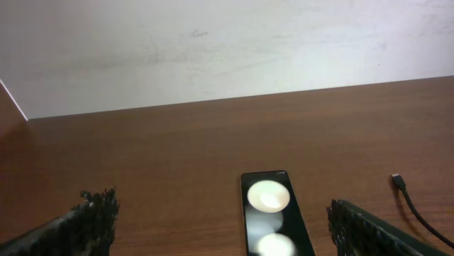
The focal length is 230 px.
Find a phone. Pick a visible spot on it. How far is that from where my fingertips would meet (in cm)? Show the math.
Where the fingertips would meet: pixel (225, 210), depth ≈ 9.5 cm
Phone: pixel (274, 227), depth ≈ 27.3 cm
Forward = object depth − fingertip depth = 27.3 − 9.5 = 17.8 cm
Right of the fingertips ≈ 5.7 cm
Down from the fingertips ≈ 8.3 cm
Straight-line distance = √(forward² + right² + down²) = √(17.8² + 5.7² + 8.3²) = 20.5 cm
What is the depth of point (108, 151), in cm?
45.8
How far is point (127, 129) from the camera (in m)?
0.54
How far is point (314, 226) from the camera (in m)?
0.27
